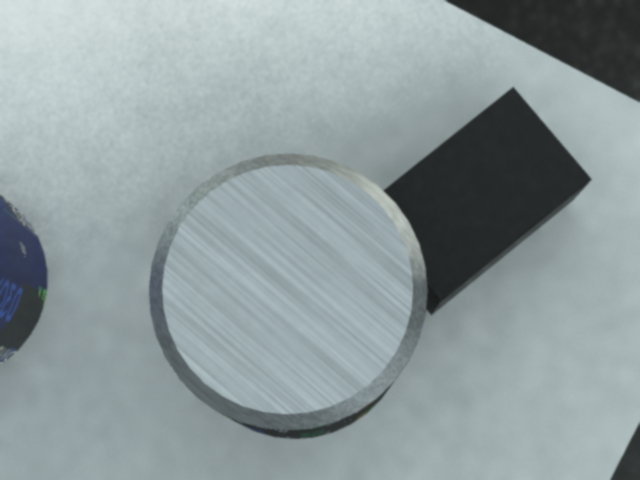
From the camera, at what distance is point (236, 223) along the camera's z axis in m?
0.40

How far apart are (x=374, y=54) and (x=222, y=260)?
147mm

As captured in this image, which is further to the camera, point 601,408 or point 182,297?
point 601,408

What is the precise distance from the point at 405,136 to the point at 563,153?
0.06 m

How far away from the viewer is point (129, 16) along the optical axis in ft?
1.72

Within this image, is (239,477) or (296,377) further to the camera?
(239,477)

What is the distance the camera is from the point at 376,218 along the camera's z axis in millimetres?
403

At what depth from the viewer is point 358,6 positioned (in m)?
0.53

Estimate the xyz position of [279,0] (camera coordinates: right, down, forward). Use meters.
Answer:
(-0.014, -0.083, 0.526)

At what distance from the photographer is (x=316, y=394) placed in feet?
1.30

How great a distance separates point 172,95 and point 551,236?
0.451 ft

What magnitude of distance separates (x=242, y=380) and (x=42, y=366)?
0.434ft

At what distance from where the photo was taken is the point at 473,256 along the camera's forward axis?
47.2 cm

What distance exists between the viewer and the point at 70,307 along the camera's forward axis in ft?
1.67

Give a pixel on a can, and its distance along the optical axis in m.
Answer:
[288,294], 0.400 m

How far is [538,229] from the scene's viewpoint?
513mm

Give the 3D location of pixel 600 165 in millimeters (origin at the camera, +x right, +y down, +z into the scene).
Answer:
(95, -25, 517)

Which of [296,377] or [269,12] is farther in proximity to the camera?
[269,12]
